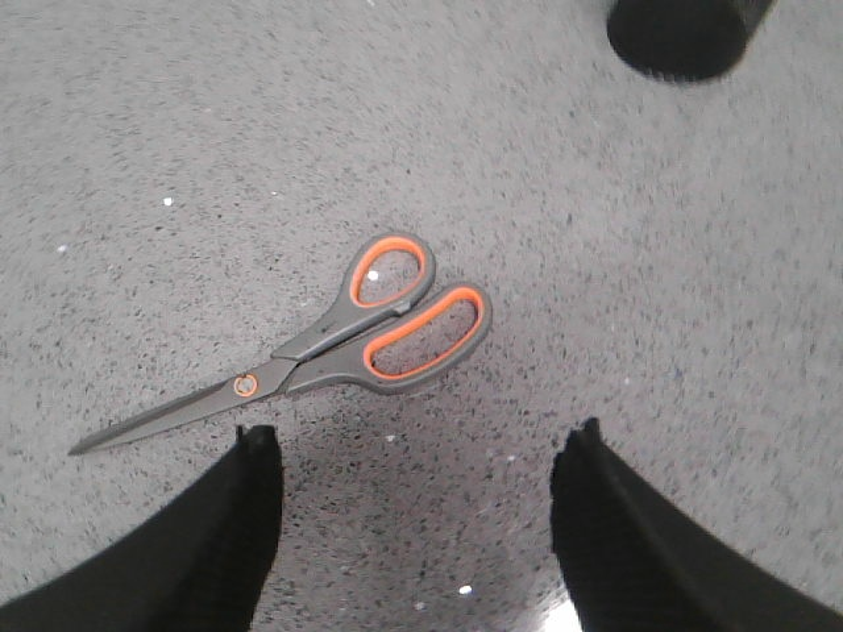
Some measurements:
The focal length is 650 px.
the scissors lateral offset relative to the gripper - left by 4 centimetres
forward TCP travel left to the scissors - 18 centimetres
